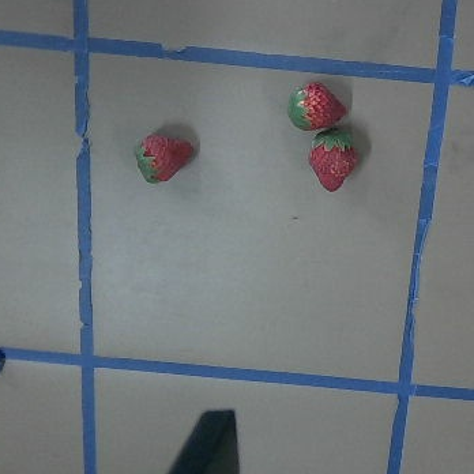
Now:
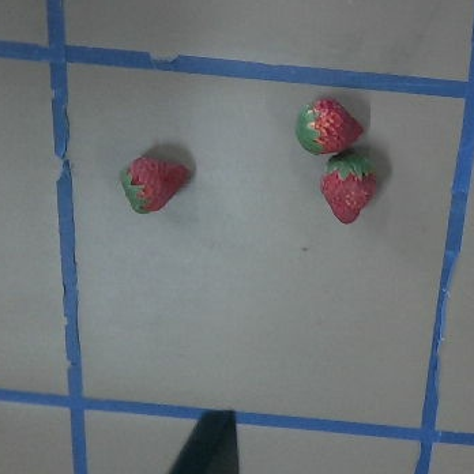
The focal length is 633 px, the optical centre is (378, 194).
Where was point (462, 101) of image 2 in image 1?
[431, 86]
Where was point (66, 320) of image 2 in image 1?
[80, 284]
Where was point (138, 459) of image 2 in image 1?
[142, 414]
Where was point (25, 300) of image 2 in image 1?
[44, 265]
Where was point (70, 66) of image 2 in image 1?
[92, 55]
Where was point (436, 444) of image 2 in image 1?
[412, 397]
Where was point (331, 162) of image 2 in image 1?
[318, 137]
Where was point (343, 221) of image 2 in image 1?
[329, 188]
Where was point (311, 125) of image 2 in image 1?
[300, 104]
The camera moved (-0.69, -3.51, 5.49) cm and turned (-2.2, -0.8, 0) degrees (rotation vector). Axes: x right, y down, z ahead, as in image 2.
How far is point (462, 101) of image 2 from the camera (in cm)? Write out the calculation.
Match in image 1: (431, 86)
Lens distortion: small
With the camera's turn undone = (431, 86) rotated by (2.2, 0.8, 0) degrees = (440, 61)
Disparity in y = 61 - 101 = -40 px
Pixels from centre = 61 - 194 = -133 px
Depth = (focal length · move down - pixels from centre · move ahead) / disparity = (633 · (-3.51) - (-133) · 5.49) / (-40) = (-2221.83 - (-730.17)) / (-40) = -1491.66 / (-40) = 37.3 cm
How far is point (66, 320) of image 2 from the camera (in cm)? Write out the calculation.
Match in image 1: (80, 284)
Lens distortion: small
With the camera's turn undone = (80, 284) rotated by (2.2, 0.8, 0) degrees = (92, 259)
Disparity in y = 259 - 320 = -61 px
Pixels from centre = 259 - 194 = 65 px
Depth = (focal length · move down - pixels from centre · move ahead) / disparity = (633 · (-3.51) - 65 · 5.49) / (-61) = (-2221.83 - 356.85) / (-61) = -2578.68 / (-61) = 42.3 cm
